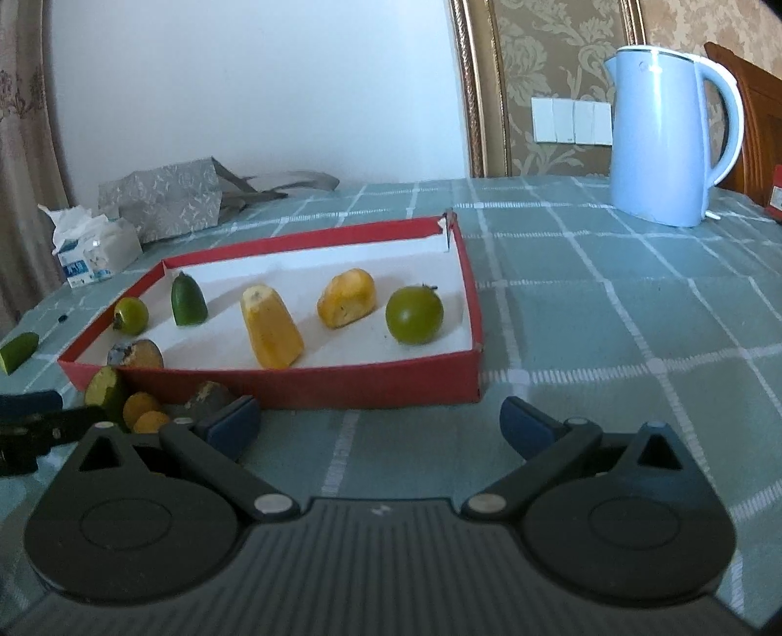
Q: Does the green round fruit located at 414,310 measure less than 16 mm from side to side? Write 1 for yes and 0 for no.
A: 0
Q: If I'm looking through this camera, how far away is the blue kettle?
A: approx. 328 mm
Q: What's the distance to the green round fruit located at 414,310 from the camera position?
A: approx. 209 mm
